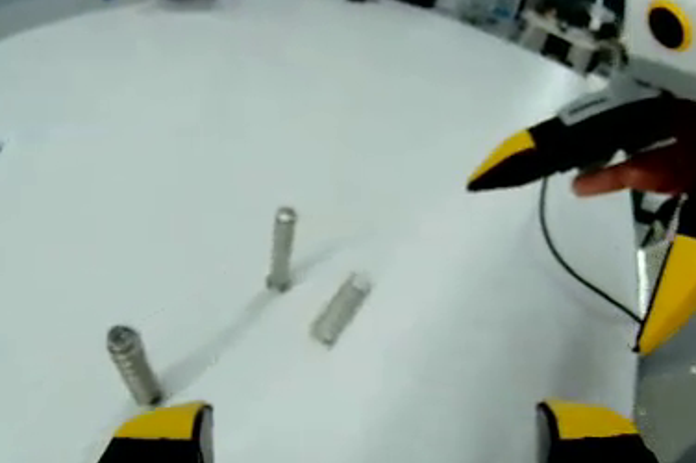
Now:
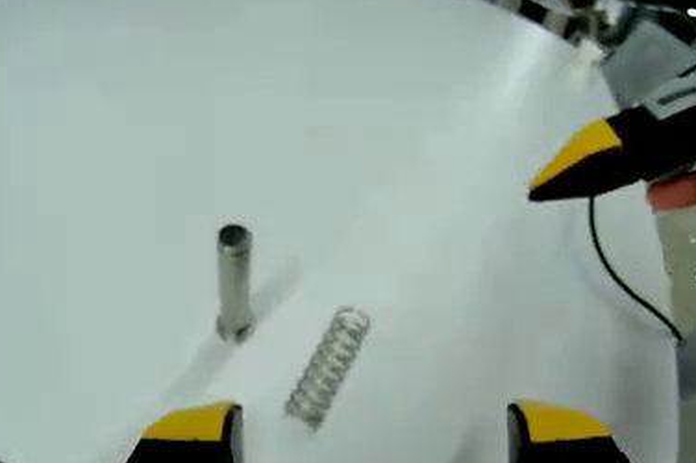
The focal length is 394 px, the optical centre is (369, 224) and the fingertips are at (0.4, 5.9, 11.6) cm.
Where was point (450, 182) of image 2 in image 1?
[446, 195]
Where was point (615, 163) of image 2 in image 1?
[534, 163]
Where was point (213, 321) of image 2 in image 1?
[263, 280]
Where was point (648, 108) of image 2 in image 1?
[561, 118]
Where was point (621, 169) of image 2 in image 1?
[540, 167]
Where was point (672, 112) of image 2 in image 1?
[580, 118]
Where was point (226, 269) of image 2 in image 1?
[279, 237]
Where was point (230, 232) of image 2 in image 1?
[285, 211]
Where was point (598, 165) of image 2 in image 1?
[518, 164]
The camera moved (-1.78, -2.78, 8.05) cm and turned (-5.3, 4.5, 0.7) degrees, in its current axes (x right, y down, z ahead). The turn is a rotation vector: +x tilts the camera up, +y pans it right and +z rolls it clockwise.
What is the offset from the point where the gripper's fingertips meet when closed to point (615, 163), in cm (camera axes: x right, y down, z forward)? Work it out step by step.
In image 1: (534, 163)
Lens distortion: too large to triangulate
Estimated depth ≈ 13.9 cm
Right of the camera ≈ 10.2 cm
Down from the camera ≈ -2.5 cm
From the fingertips = (right, down, depth) - fingertips = (10.2, -2.5, 13.9) - (0.4, 5.9, 11.6) = (9.8, -8.4, 2.3) cm
Between the fingers? no
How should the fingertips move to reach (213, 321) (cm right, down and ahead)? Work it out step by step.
In image 1: (263, 280)
Lens distortion: too large to triangulate
Estimated depth ≈ 15.7 cm
Right of the camera ≈ -6.7 cm
Down from the camera ≈ 4.2 cm
From the fingertips = (right, down, depth) - fingertips = (-6.7, 4.2, 15.7) - (0.4, 5.9, 11.6) = (-7.1, -1.7, 4.1) cm
Between the fingers? no
